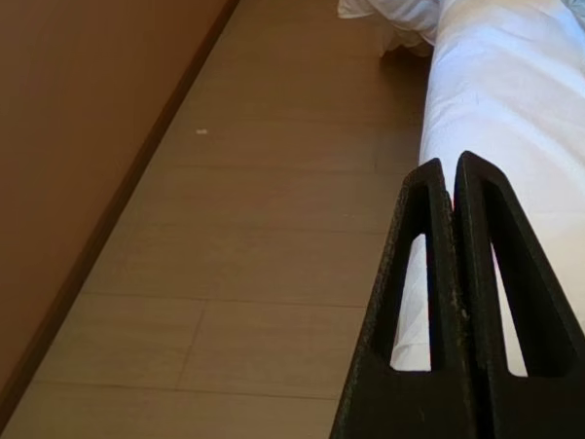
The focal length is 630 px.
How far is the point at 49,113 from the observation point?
1.239 meters

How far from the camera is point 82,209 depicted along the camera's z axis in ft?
4.476

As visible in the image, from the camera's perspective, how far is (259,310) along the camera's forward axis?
1.242m

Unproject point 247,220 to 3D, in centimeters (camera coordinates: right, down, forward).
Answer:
(-9.2, 0.0, 142.4)

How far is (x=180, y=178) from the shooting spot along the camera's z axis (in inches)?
61.31

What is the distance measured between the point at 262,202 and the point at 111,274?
13.80 inches

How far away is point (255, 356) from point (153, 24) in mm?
913

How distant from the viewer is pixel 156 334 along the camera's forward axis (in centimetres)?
123.4

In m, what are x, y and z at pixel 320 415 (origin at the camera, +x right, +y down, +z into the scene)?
(0.052, 0.329, 1.069)

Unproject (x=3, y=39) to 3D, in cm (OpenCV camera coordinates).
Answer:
(-47.0, -30.0, 111.3)

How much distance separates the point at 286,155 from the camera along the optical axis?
1568 mm

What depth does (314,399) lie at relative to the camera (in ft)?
3.556

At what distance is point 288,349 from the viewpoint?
1166 millimetres

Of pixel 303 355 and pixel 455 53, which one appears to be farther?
pixel 303 355

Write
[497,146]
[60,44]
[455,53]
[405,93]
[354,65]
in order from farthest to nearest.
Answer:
[354,65] → [405,93] → [60,44] → [455,53] → [497,146]

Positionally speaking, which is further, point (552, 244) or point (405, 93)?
point (405, 93)

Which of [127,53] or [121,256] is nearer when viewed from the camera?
[121,256]

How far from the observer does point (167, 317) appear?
125.7 cm

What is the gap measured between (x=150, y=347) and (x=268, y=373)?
0.758 ft

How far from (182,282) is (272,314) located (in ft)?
0.683

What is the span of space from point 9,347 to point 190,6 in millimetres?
1091

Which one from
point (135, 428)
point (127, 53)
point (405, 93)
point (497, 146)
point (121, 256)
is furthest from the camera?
point (405, 93)

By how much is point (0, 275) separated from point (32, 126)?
270 mm
